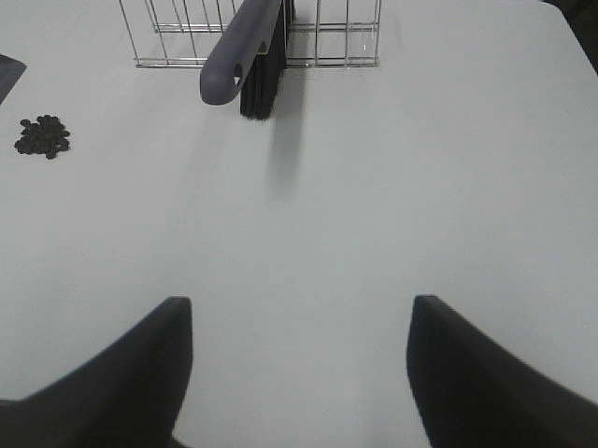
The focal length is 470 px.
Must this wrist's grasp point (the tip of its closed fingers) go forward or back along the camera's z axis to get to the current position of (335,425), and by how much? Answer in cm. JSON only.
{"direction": "forward", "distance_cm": 20.1}

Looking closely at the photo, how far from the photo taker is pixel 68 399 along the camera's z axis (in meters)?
0.07

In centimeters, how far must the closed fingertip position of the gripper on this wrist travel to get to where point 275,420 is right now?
23.4

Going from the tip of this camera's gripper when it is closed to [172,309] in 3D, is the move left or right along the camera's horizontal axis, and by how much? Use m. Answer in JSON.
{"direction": "left", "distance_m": 0.029}

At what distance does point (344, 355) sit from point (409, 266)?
0.10m

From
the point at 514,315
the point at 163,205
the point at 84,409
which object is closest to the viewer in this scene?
the point at 84,409

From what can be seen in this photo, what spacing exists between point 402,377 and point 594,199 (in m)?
0.26

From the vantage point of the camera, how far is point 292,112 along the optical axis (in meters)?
0.53

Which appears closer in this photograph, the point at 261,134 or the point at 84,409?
the point at 84,409

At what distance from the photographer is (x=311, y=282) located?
1.280 ft

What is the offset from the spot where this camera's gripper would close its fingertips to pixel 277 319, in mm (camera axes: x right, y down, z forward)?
(-17, 57, 250)

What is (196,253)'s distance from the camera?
0.41 m

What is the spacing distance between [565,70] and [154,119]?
1.590 feet

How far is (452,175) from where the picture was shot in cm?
46.2

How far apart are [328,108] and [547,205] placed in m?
0.24

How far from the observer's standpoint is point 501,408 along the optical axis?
2.85 inches

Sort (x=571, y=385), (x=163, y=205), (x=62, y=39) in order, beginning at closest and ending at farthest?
1. (x=571, y=385)
2. (x=163, y=205)
3. (x=62, y=39)

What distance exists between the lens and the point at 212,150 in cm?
49.2

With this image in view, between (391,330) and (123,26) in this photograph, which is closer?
(391,330)

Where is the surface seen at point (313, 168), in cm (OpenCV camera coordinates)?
(1.4, -4.0, 47.2)

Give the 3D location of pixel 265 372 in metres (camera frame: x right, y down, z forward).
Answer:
(-0.024, 0.121, 0.344)

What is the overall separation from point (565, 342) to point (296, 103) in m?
0.35

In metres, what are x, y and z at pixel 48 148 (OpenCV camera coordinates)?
(-0.264, -0.062, 0.496)

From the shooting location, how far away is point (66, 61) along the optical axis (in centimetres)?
59.6

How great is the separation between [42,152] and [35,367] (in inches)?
9.37

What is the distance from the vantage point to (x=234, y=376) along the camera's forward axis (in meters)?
0.34

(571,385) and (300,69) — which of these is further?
(300,69)
